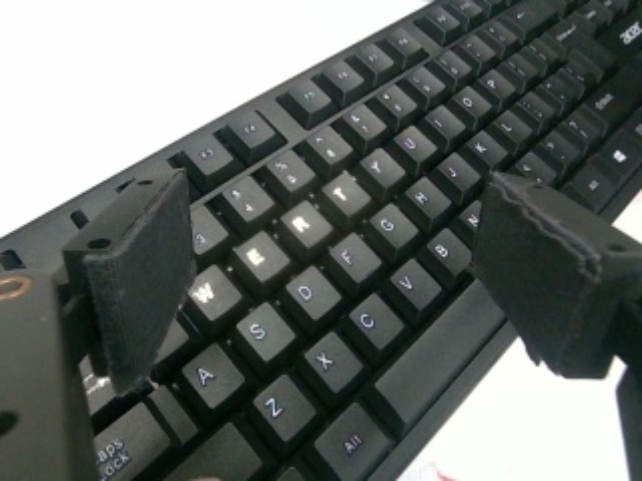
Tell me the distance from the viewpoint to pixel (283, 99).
16.8 centimetres
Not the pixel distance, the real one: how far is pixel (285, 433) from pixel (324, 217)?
7.0 centimetres
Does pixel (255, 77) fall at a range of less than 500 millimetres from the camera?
yep
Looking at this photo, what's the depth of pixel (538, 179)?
17.3 centimetres
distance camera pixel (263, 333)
12.6 centimetres
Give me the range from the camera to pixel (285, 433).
11.6 centimetres
